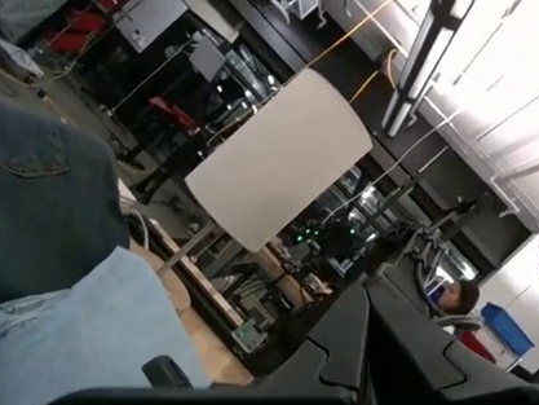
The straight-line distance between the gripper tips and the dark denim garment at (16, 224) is 15 inches.
